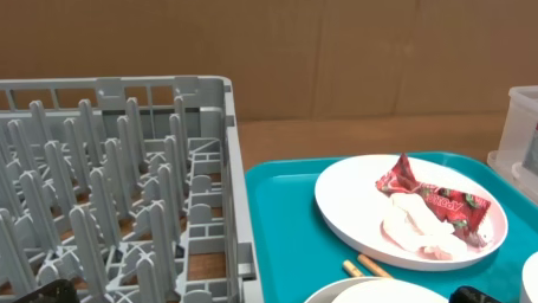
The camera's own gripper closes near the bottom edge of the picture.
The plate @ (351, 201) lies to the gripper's right.
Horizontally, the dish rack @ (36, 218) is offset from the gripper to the left.
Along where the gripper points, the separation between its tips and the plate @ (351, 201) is 10.6 inches.
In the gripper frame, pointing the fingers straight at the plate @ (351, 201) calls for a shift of 3.5 inches right and 5.3 inches down.
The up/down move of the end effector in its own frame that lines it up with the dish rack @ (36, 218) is 4.2 inches down.
